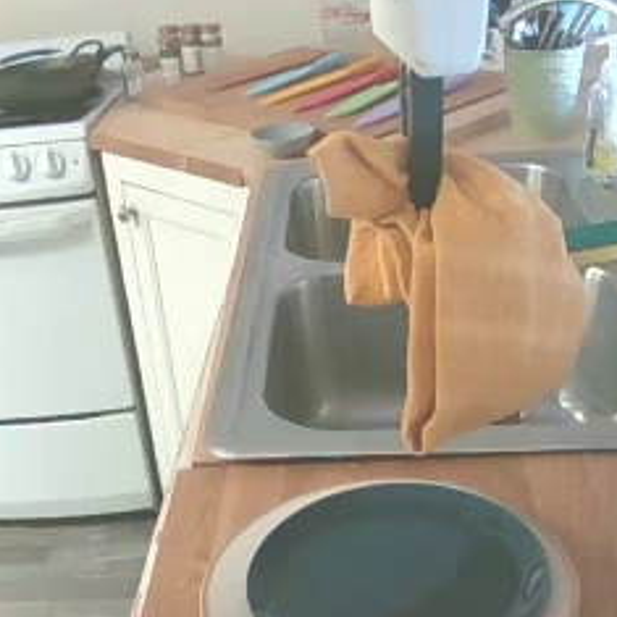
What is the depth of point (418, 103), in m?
0.649
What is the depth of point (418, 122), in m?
0.656
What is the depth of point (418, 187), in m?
0.685
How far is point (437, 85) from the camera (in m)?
0.642
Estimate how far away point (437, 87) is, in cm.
64.3
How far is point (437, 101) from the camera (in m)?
0.648
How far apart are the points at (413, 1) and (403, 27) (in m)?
0.057
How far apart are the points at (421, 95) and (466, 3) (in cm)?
10.0
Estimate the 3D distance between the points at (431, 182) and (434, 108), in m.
0.050
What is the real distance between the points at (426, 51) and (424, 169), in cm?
12.6
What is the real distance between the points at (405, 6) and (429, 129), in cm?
9.0
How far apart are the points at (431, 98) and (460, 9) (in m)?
0.100
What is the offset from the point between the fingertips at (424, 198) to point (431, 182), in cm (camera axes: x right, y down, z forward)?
0.3, -0.7, -1.5
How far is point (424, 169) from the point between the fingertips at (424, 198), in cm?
2.6
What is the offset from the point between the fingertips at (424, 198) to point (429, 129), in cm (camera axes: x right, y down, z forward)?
-0.3, -3.5, -3.9
